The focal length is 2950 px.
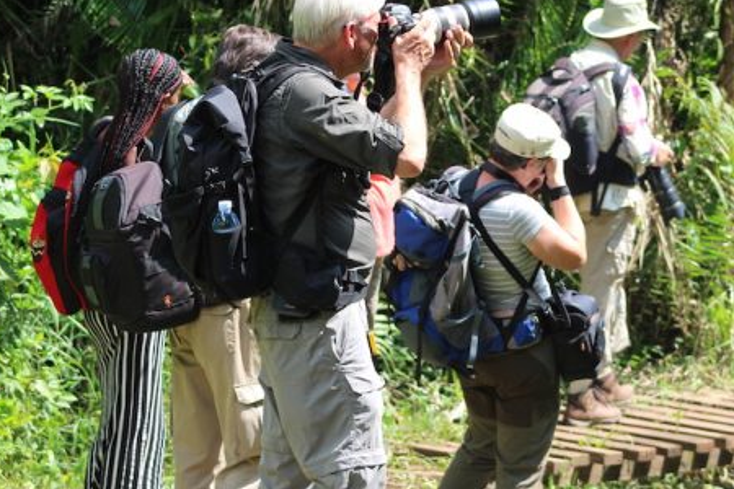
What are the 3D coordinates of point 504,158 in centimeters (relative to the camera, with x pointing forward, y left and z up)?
(981, -46, 29)

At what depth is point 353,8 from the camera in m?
7.62

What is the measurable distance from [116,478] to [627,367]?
25.8 feet

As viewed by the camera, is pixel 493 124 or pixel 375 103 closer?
pixel 375 103

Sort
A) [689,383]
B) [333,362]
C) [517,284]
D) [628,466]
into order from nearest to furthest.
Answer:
[333,362] → [517,284] → [628,466] → [689,383]

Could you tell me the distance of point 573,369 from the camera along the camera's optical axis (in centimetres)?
989

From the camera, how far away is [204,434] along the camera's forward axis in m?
9.07

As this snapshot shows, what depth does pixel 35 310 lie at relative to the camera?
44.6ft

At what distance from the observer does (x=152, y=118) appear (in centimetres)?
930

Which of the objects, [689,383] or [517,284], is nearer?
[517,284]

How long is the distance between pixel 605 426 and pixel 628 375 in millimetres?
2527

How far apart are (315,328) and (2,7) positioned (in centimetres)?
968

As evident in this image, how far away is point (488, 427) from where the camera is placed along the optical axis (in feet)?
33.9

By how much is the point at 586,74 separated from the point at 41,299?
9.20 feet

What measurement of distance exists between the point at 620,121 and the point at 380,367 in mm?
2674

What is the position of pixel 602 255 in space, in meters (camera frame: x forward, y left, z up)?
(14.69, -1.18, -0.05)

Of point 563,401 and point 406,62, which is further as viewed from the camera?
point 563,401

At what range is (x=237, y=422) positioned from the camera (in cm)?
862

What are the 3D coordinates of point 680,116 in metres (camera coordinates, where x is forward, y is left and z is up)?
(18.29, -1.95, 0.79)

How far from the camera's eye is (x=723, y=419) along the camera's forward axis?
15.1m

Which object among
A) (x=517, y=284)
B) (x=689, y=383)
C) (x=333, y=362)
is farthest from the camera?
(x=689, y=383)

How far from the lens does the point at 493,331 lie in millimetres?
9670

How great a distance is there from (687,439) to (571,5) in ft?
12.3
